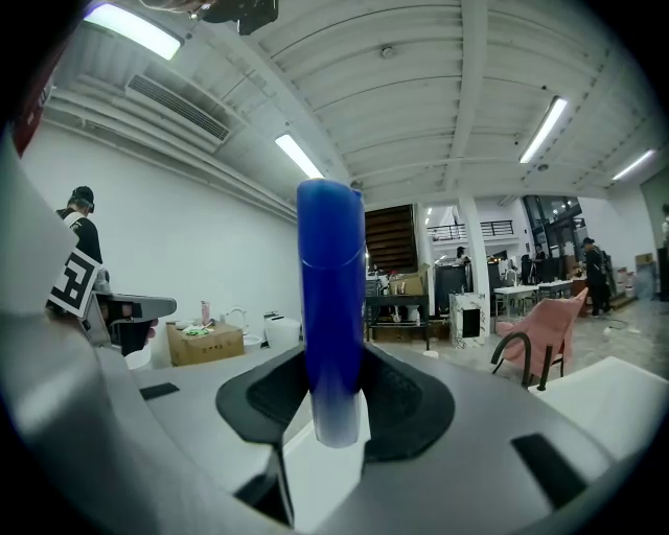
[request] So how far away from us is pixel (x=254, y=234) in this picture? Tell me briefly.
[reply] Somewhere near 2.60 m.
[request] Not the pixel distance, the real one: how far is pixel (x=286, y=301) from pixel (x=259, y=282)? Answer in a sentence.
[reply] It comes to 0.81 m.
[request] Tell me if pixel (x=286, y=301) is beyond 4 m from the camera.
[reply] no
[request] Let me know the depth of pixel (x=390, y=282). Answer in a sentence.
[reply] That's 2.84 m.
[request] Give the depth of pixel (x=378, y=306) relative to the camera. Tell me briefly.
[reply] 2.95 m.
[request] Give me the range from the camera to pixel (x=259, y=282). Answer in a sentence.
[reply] I'd estimate 2.62 m.
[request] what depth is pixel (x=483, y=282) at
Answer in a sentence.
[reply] Pixel (x=483, y=282) sits about 2.12 m away.
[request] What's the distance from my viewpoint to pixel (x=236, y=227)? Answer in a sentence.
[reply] It's roughly 2.27 m from the lens.
